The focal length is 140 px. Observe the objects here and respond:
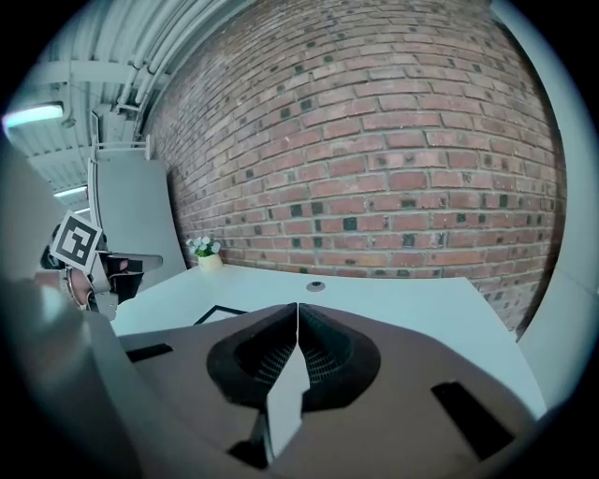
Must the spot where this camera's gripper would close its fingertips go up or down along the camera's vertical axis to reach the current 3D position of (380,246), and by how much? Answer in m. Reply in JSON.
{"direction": "up", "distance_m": 0.025}

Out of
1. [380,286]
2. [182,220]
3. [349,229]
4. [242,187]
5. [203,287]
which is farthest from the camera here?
[182,220]

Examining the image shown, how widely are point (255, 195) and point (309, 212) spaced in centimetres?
23.4

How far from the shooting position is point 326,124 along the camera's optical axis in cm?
36.5

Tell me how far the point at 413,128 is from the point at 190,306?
846mm

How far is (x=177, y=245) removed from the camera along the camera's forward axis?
2.809 ft

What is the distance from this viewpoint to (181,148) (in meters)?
0.696

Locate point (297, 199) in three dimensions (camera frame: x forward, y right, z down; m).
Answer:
(0.475, -0.006, -0.130)

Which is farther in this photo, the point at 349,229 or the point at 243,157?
the point at 243,157

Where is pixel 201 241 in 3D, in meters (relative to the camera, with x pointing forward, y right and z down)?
(0.584, -0.452, 0.020)

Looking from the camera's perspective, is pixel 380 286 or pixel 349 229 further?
pixel 349 229

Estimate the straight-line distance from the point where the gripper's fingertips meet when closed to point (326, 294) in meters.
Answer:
0.304

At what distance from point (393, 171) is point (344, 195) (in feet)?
0.516

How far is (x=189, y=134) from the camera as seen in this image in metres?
0.629

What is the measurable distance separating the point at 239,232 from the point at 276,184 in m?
0.300

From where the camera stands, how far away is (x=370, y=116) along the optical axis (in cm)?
30.6

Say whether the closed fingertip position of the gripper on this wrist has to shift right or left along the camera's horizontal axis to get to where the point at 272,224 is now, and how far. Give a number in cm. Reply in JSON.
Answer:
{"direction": "left", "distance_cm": 9.5}

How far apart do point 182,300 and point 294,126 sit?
0.708 meters

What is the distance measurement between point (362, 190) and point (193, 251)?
0.749 meters

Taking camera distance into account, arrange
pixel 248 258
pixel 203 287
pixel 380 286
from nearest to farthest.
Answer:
pixel 380 286
pixel 203 287
pixel 248 258

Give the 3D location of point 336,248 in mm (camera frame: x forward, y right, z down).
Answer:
(463, 125, 36)

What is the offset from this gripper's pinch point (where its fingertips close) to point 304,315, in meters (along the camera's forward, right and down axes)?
(-0.011, 0.011, 0.004)

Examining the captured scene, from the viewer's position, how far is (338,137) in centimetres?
36.3

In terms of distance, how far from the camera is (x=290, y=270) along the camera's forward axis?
0.569 m

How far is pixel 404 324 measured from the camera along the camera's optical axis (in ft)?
0.745

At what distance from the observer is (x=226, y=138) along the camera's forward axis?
0.525m

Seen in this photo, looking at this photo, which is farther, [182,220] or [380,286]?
[182,220]
